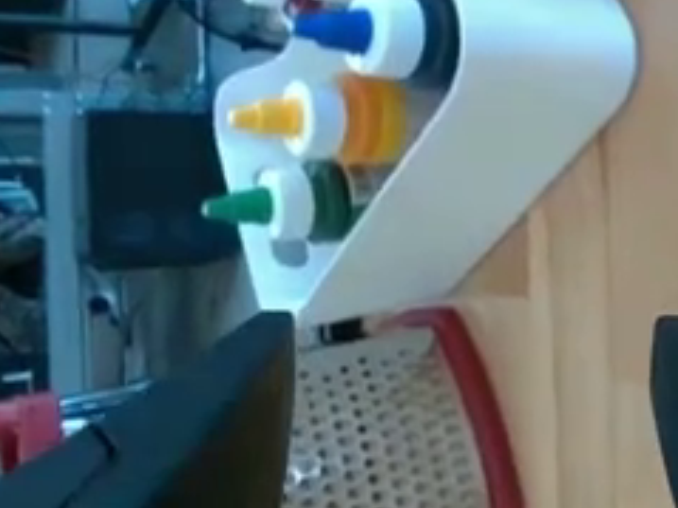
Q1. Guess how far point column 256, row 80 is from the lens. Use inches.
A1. Around 17.8 inches.

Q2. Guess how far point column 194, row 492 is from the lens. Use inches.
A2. Around 2.8 inches.

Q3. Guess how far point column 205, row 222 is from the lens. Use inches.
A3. Around 113.8 inches.

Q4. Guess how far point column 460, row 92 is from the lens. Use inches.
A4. Around 10.9 inches.

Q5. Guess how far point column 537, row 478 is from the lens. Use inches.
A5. Around 14.9 inches.

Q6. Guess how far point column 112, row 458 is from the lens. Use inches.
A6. Around 2.8 inches.

